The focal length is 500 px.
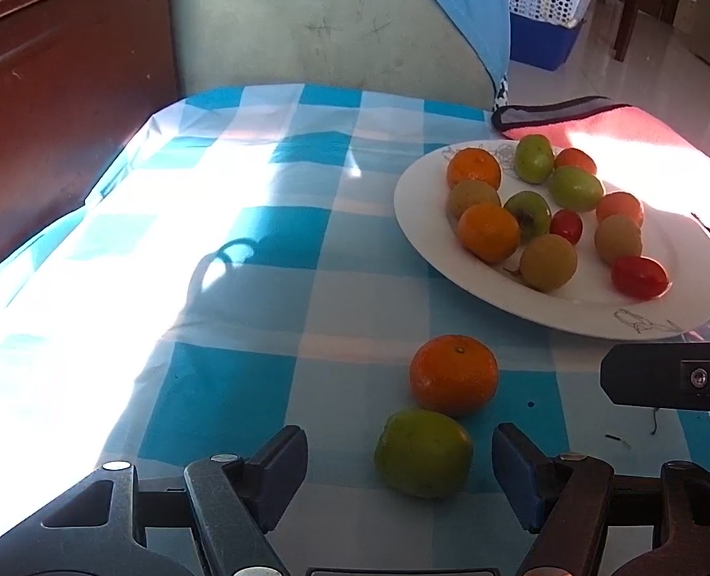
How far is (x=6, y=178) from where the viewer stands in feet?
0.769

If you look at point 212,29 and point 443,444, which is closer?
point 443,444

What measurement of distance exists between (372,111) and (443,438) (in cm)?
32.9

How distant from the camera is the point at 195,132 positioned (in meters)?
0.392

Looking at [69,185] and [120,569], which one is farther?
[69,185]

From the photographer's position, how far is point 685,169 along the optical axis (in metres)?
0.323

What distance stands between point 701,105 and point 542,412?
2159mm

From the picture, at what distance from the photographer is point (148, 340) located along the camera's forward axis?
0.703ft

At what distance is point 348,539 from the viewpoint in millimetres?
150

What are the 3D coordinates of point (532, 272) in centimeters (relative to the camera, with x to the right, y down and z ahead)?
(8.3, -0.8, 22.3)

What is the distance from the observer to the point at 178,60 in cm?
43.5

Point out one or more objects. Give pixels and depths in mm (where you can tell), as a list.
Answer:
- green fruit [424,453]: 152 mm
- pink cloth [590,120]: 373 mm
- white plate [689,249]: 254 mm
- wooden headboard [5,77]

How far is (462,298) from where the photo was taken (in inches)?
9.23

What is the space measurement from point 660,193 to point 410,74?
0.243 metres

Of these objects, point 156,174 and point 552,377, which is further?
point 156,174

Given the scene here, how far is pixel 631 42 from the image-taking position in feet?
7.374

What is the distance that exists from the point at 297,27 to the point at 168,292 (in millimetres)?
298

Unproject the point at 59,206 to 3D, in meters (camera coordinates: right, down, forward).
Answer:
(-0.202, -0.058, 0.292)
